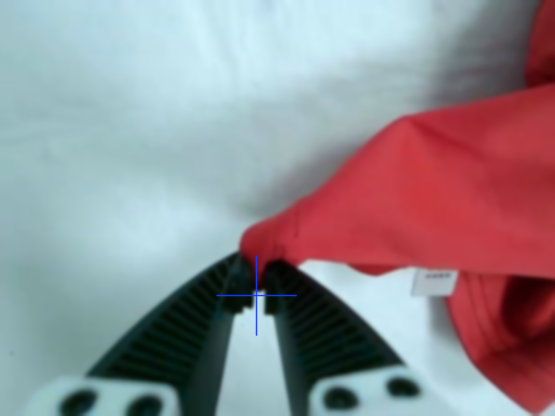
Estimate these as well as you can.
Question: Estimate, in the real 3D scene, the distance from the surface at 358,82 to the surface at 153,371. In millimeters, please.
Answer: Close to 123 mm.

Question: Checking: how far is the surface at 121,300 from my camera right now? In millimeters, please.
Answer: I'd estimate 192 mm.

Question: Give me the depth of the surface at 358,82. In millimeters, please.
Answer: Somewhere near 152 mm.

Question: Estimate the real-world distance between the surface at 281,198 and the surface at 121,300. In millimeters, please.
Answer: Just about 95 mm.

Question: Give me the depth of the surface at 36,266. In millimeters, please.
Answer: Maybe 187 mm.

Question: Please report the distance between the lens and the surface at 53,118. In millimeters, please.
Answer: 161 mm.

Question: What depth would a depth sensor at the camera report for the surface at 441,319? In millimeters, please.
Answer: 190 mm from the camera.

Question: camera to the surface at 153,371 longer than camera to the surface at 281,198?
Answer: Nope

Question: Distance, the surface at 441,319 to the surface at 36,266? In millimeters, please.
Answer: Best guess: 196 mm.

